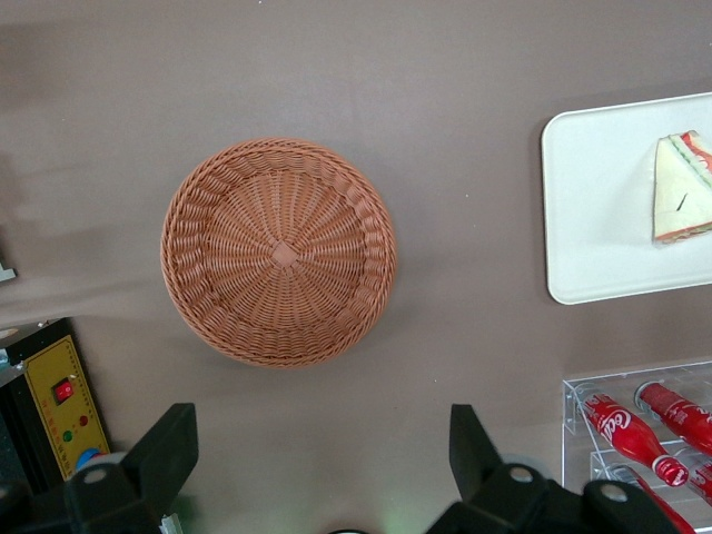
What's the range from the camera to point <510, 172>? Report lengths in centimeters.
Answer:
58.6cm
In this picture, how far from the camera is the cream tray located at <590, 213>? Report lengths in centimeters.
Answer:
60.1cm
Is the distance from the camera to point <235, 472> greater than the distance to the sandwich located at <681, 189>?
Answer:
yes
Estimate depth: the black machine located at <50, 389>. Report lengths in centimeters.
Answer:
53.5cm
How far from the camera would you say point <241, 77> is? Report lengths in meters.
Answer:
0.544m
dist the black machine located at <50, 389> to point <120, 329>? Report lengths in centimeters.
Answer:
10.9cm
